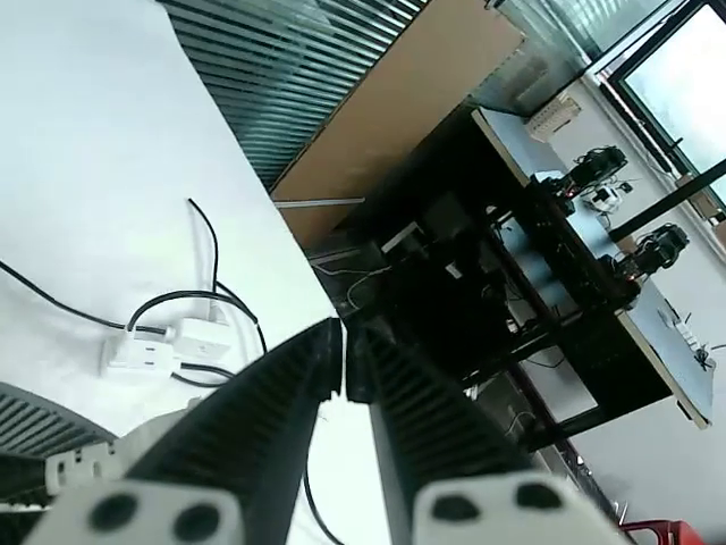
[request] Please compute the straight-line distance between the spot at 245,39 and the white table at pixel 81,170. Give it in millimeters. Just the number.
[reply] 498
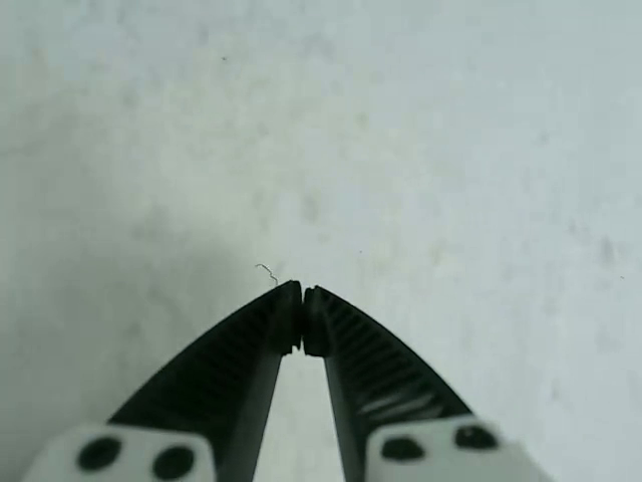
[request] Please compute the straight-line distance between the spot at 141,204 and the tiny curled fibre at pixel 267,269. Give it in millimeters. Just the number.
[reply] 58
